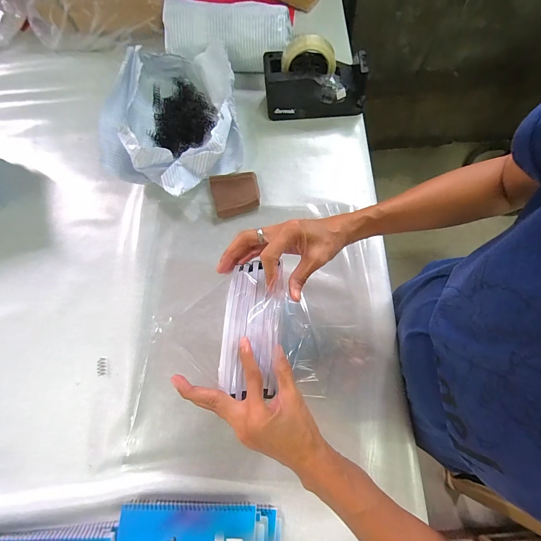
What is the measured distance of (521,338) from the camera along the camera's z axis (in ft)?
0.657

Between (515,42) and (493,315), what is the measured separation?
175.9 centimetres

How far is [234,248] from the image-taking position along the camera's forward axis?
0.341m

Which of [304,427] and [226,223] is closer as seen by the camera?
[304,427]

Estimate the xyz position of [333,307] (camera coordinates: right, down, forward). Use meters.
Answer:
(0.119, 0.070, 0.527)

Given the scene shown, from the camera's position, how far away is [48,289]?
58.6 cm

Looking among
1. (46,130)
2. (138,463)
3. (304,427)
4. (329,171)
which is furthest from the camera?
(46,130)

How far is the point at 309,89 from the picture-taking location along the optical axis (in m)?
0.594

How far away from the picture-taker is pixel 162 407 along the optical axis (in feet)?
1.638

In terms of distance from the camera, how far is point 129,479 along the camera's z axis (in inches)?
18.13

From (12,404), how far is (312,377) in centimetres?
51.4

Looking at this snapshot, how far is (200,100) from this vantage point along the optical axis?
26.29 inches

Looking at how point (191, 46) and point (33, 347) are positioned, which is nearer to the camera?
point (33, 347)

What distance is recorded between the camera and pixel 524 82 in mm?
1430

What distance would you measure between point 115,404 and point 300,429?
38.1 cm

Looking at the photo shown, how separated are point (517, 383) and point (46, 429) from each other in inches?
25.80

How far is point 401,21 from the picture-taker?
1182 millimetres

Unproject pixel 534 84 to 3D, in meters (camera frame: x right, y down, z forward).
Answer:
(1.325, -0.921, 1.431)

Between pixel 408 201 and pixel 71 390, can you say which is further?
pixel 71 390

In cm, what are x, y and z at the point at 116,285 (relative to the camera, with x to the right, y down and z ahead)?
(-28.5, 3.1, 57.1)

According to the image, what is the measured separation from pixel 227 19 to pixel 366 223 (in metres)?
0.561

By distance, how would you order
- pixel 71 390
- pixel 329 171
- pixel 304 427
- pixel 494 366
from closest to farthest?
pixel 494 366 → pixel 304 427 → pixel 71 390 → pixel 329 171

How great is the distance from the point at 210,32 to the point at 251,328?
2.036 feet
